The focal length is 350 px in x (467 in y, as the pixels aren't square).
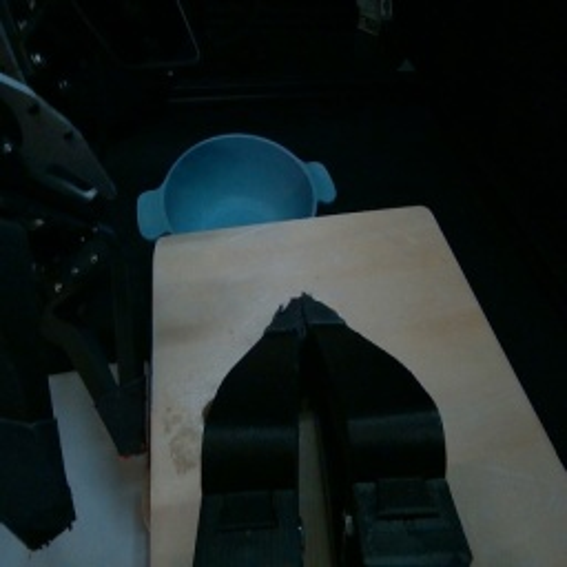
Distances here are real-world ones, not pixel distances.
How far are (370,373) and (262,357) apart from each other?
0.099 feet

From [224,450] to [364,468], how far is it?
0.095ft

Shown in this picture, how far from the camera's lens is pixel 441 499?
0.070 meters

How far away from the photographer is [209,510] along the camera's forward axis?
0.070 meters

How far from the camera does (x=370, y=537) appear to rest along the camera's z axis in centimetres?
6.6

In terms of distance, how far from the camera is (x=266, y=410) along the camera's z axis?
0.256 ft

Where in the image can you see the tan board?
(258, 282)

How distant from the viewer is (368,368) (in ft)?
0.300

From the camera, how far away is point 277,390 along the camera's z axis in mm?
85

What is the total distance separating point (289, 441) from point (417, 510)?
0.027 meters

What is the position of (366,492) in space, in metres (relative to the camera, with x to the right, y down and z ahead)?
(0.017, 0.032, 0.071)

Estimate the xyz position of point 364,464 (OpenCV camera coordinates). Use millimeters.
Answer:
(17, 28, 72)

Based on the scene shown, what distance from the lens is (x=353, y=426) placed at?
0.074m

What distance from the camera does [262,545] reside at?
0.215 ft
